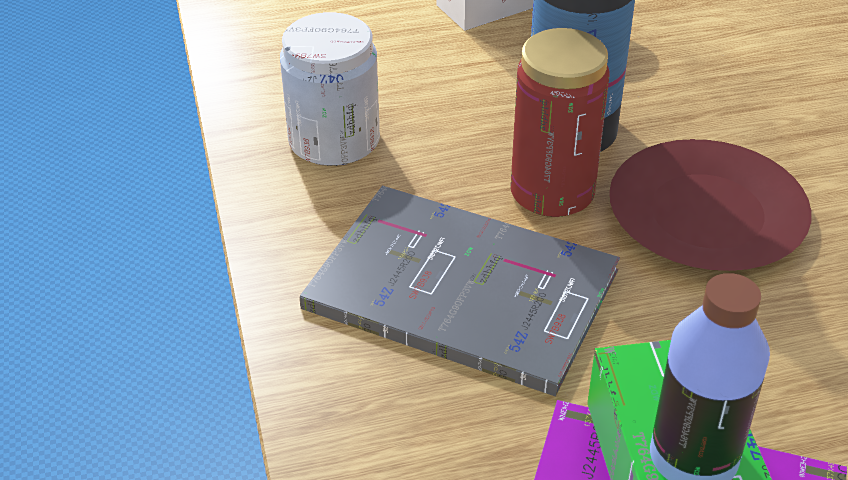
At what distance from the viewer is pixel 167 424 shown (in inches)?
74.74

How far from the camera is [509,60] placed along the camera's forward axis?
1.250 meters

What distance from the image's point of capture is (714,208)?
1076 millimetres

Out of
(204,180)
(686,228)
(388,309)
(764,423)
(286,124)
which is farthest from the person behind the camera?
(204,180)

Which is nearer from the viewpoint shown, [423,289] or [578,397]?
[578,397]

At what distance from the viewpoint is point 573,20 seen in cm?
103.7

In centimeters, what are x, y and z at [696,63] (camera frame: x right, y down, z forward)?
(27.7, -18.0, 124.5)

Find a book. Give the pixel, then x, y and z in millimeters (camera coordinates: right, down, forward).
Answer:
[464,288], at (33, 39, 990)

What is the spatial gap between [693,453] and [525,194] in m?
0.382

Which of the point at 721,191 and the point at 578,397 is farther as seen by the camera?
the point at 721,191

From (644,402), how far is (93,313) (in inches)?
57.24

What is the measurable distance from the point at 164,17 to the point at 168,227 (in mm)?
708

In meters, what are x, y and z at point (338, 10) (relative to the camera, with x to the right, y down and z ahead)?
(-0.092, -0.248, 1.320)

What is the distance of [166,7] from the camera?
2.772m

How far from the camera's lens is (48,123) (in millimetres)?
2459

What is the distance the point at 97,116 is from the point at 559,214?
1627 millimetres

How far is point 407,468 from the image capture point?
34.56 inches

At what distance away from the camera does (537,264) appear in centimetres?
101.0
